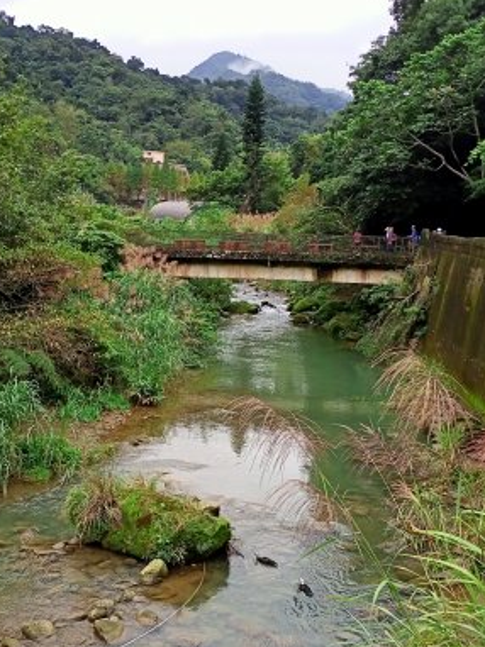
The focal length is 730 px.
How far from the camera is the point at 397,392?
7.67 metres

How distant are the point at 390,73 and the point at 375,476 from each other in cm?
2740

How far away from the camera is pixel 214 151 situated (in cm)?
7010

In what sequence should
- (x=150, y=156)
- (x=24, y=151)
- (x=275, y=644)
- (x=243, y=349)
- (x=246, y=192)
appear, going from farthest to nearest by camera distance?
(x=150, y=156), (x=246, y=192), (x=243, y=349), (x=24, y=151), (x=275, y=644)

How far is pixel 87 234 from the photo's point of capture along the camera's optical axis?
1929 centimetres

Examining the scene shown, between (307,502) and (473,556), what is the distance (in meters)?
5.47

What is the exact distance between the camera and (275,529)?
28.0 ft

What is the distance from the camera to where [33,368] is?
12.1 m

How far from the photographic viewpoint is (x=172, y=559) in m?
7.29

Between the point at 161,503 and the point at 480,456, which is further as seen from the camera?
the point at 161,503

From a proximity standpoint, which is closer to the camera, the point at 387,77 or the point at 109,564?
the point at 109,564

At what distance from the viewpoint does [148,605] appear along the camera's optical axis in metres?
6.55

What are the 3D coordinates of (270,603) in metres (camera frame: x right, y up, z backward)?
(0.27, -2.62, -6.68)

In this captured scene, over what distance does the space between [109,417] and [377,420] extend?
4.79 metres

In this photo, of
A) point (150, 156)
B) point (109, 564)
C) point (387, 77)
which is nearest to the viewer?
point (109, 564)

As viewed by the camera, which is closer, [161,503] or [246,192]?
[161,503]

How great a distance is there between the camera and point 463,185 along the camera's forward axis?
1064 inches

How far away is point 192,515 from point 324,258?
15.4m

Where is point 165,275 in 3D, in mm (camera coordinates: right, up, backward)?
(-2124, 1311, -20189)

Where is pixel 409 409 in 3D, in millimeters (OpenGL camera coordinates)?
(1506, -781, -6711)

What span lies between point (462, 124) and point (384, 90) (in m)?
3.25

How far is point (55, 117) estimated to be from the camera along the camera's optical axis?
185 ft

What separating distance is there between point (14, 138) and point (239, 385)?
7.21 metres
